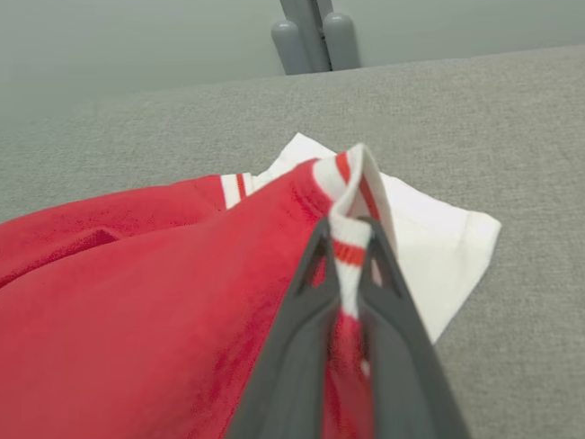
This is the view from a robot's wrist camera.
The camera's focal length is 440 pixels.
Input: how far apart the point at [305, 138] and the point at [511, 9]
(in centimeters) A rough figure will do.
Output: 41 centimetres
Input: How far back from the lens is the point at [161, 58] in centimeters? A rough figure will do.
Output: 66 centimetres
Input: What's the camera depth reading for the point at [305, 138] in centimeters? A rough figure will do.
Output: 26 centimetres
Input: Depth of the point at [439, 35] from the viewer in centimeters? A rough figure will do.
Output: 55 centimetres
